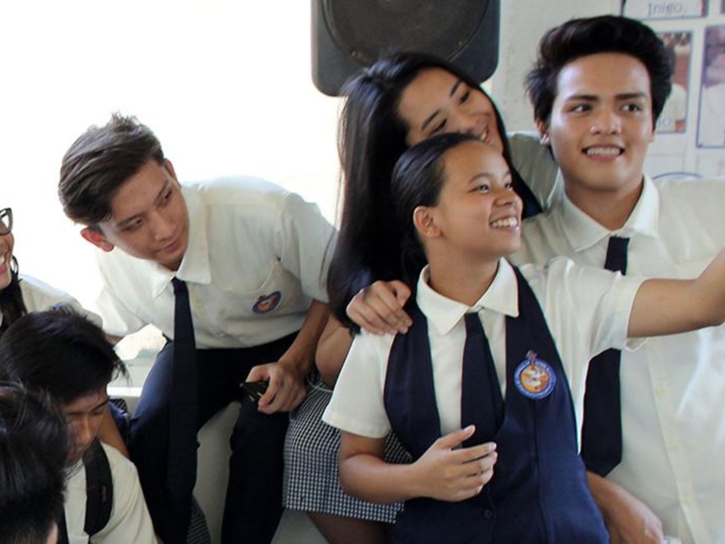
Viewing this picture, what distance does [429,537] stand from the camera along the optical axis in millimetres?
1195

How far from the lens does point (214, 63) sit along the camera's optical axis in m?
2.38

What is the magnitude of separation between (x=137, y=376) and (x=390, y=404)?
4.47 ft

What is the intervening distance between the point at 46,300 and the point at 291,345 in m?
0.49

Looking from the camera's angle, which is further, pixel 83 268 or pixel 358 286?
pixel 83 268

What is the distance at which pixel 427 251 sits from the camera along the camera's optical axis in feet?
4.12

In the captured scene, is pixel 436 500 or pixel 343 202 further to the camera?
pixel 343 202

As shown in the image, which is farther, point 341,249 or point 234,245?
point 234,245

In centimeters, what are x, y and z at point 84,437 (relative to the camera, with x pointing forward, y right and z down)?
(140, -44, 26)

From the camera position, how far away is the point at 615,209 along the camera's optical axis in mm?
1362

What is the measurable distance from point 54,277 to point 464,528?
68.5 inches

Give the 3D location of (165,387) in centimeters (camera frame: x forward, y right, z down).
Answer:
(174, -39, 23)

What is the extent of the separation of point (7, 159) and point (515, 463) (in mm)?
1916

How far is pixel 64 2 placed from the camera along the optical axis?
2448mm

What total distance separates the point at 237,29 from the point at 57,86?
0.55 metres

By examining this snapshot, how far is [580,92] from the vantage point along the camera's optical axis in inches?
53.2

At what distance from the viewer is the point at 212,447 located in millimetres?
1791

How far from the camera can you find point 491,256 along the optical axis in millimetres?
1185

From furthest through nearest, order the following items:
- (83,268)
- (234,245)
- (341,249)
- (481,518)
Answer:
(83,268), (234,245), (341,249), (481,518)

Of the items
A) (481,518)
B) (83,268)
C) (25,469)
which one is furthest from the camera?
(83,268)

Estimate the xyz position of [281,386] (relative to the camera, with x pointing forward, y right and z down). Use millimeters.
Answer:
(1639, -151, 212)

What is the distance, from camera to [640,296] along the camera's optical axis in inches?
45.9

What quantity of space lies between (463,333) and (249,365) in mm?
731
